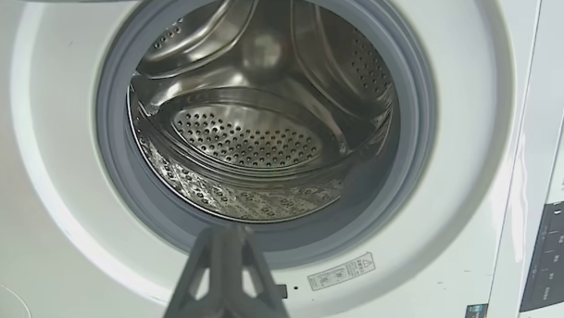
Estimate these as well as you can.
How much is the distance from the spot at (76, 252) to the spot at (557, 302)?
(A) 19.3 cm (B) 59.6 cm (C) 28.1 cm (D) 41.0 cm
B

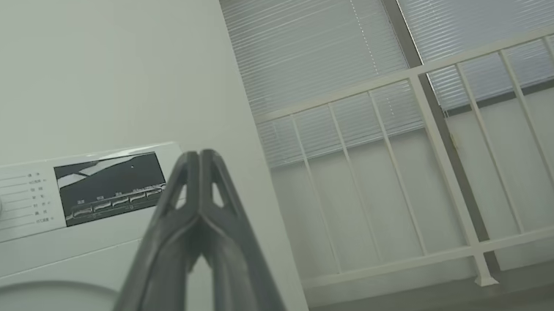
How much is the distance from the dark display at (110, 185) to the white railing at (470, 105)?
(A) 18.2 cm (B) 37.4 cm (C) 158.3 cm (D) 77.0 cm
C

